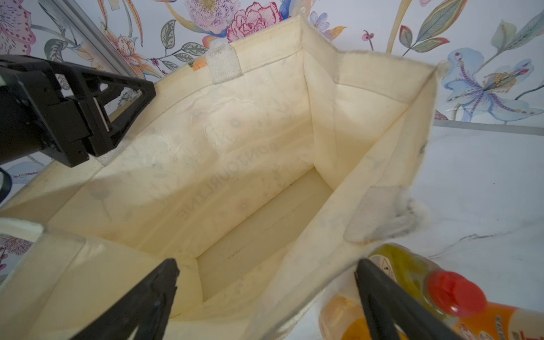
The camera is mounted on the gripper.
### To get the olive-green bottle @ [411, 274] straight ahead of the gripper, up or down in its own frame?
Down.

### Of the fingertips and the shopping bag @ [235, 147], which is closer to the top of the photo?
The shopping bag @ [235, 147].

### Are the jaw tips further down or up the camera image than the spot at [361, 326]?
Up.

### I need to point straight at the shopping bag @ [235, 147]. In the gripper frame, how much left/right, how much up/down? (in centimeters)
5.0 cm left, 2.4 cm down.

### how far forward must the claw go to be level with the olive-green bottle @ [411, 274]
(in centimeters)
6.2 cm.

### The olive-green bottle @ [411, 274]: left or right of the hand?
Right.

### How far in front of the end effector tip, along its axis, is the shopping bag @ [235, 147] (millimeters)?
211 mm.

